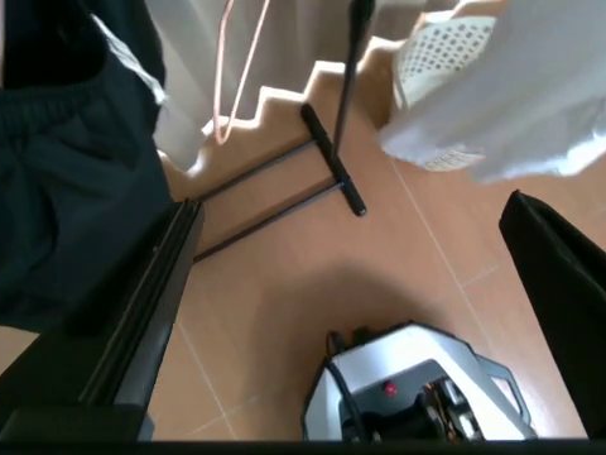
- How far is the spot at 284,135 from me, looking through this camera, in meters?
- 1.322 m
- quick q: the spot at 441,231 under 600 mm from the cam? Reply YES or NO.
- NO
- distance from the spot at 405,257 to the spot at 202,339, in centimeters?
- 66.3 cm
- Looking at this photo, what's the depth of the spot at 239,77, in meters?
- 1.047 m
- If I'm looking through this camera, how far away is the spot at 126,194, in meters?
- 0.456 m
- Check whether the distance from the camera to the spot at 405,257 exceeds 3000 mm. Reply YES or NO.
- NO
